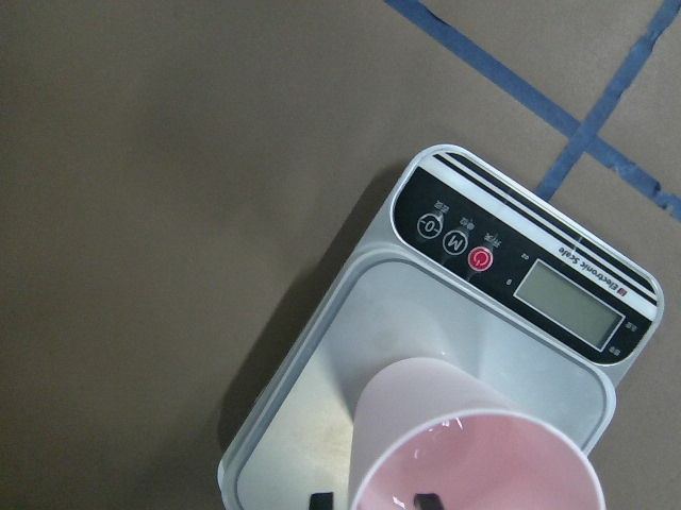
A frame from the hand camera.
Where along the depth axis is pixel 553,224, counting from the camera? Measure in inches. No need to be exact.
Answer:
9in.
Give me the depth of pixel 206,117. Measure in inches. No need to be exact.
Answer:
9in.
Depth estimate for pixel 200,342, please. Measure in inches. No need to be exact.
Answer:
10in.
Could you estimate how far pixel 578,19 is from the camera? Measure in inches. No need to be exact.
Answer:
10in.
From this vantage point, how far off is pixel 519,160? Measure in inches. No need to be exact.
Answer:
10in.
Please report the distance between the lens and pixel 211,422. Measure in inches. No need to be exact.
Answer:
10in.
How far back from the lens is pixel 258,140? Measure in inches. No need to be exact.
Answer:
10in.
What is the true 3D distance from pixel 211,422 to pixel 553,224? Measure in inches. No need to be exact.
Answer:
8in.
